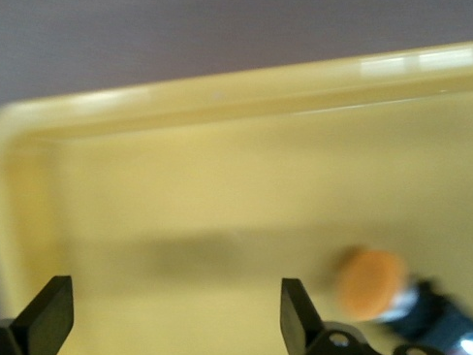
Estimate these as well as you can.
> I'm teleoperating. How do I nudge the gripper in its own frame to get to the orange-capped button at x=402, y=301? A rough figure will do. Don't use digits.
right eleven centimetres, down two centimetres and forward two centimetres
